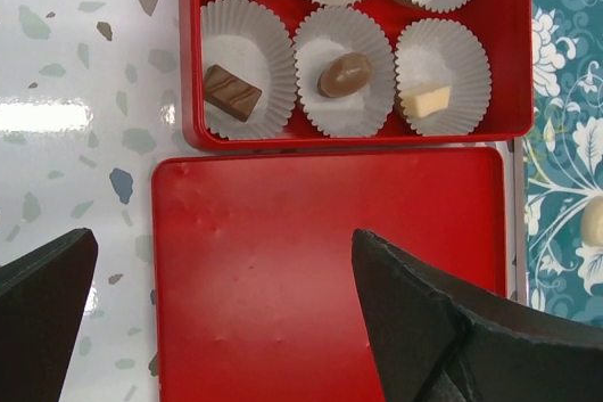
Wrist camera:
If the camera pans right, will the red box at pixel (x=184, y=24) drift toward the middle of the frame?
no
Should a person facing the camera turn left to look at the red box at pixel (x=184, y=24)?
no
